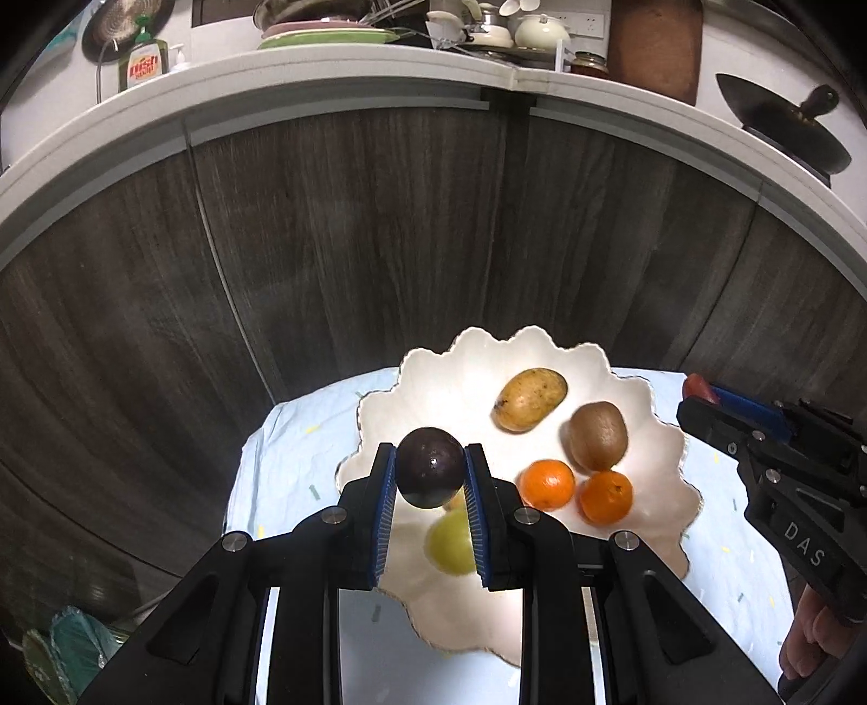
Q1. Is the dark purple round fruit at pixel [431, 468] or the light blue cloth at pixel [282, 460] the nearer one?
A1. the dark purple round fruit

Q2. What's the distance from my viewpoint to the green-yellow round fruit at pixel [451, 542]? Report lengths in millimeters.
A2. 196 mm

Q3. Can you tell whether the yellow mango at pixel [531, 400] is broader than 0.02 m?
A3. yep

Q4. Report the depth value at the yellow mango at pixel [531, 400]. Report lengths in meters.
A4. 0.29 m

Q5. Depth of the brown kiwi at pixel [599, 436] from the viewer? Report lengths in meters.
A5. 0.25 m

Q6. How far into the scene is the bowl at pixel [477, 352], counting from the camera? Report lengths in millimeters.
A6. 308 mm

